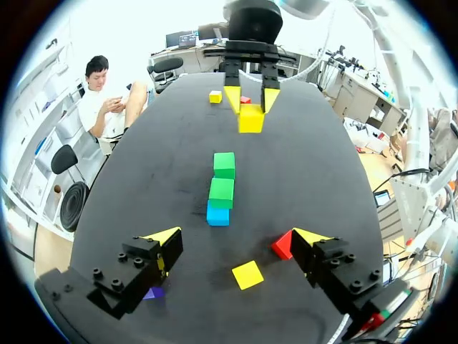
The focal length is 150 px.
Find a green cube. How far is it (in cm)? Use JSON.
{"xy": [222, 188], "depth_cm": 19.4}
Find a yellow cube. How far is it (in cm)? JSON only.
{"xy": [247, 274], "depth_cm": 15.9}
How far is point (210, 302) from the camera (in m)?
0.154
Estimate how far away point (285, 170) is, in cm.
28.5
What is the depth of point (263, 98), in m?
0.174
